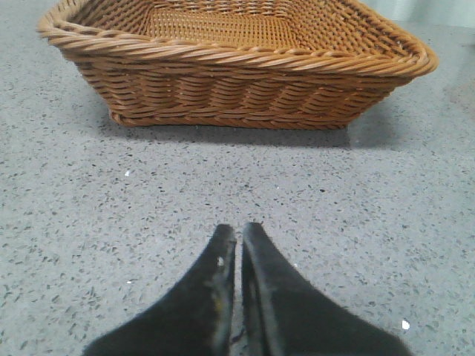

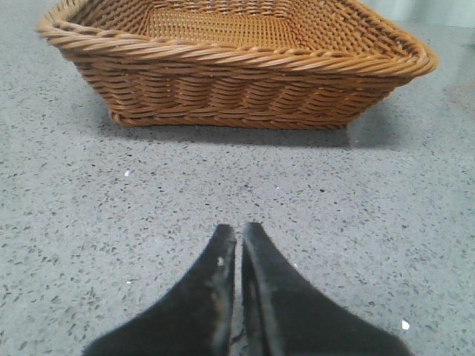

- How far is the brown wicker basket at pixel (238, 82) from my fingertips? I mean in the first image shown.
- Roughly 12.8 centimetres.
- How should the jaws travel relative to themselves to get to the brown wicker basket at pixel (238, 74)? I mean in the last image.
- 0.2 centimetres to the right, 4.6 centimetres up, 11.5 centimetres forward.
